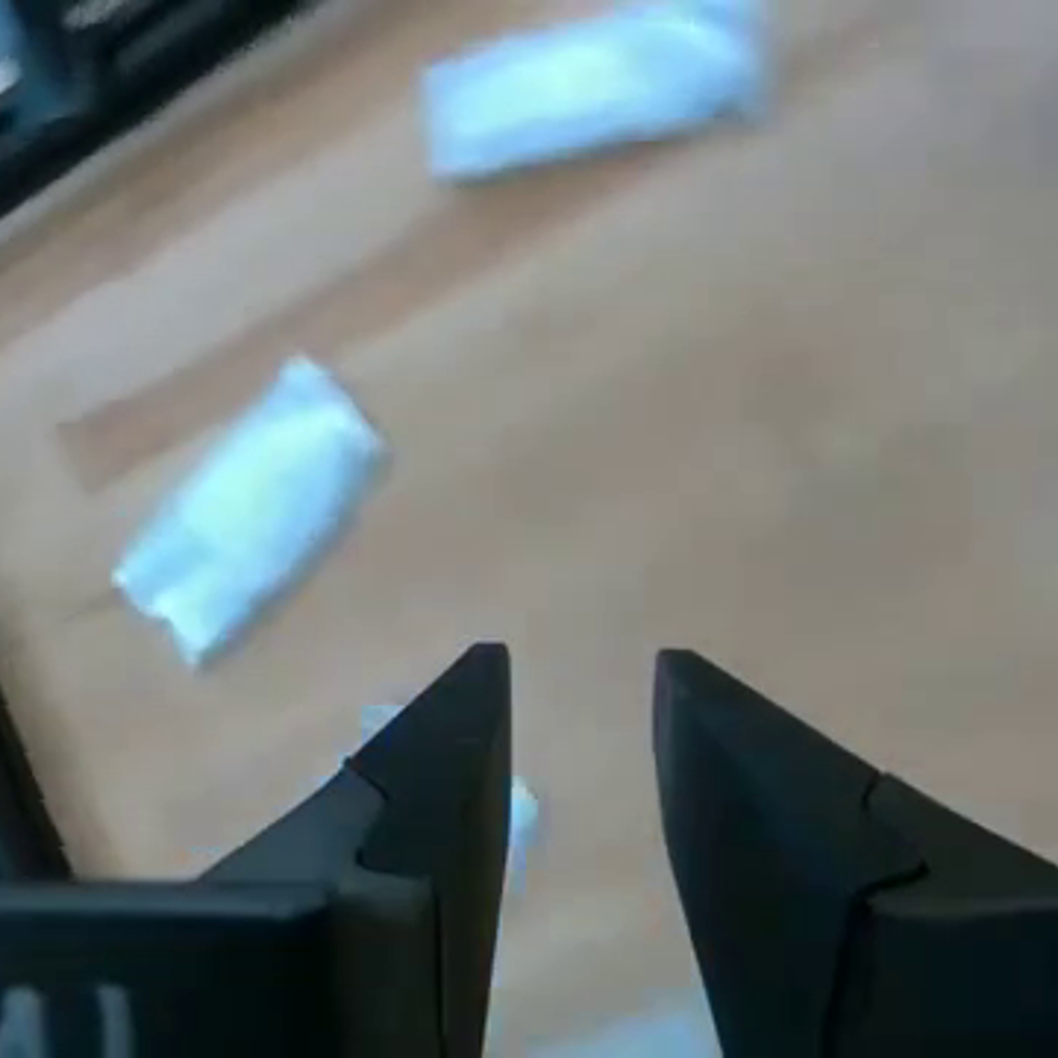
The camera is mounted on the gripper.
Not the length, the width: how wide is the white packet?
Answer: The white packet measures 4.4 centimetres across.
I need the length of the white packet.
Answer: Tip to tip, the white packet measures about 8.7 centimetres.
